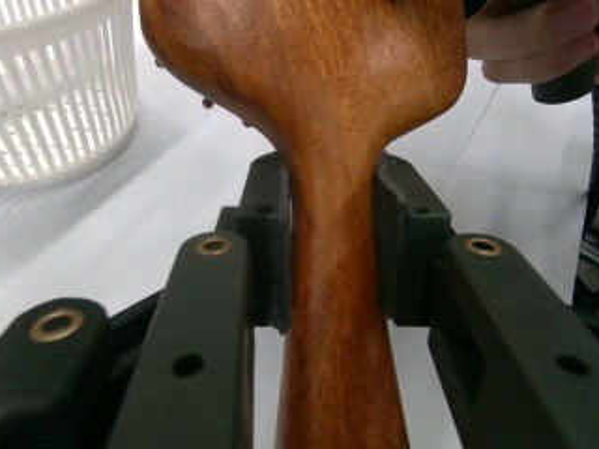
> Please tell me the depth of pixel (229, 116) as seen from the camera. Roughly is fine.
12 inches
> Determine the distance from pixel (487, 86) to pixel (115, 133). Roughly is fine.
14 inches
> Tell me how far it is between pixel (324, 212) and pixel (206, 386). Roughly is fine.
2 inches
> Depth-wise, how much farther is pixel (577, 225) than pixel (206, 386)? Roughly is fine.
10 inches
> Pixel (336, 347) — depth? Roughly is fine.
3 inches
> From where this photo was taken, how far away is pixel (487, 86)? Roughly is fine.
16 inches
